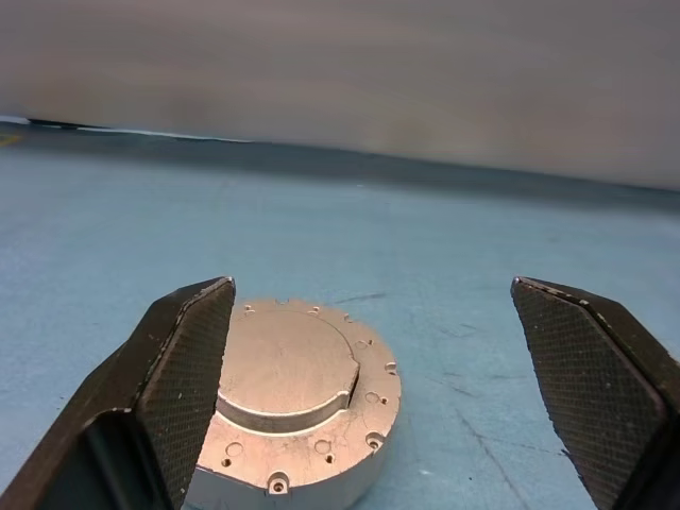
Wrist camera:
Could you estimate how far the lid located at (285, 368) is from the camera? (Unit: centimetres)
approx. 15.9 cm

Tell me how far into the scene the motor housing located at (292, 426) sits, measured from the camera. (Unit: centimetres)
approx. 14.2 cm

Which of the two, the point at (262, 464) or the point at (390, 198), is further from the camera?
the point at (390, 198)

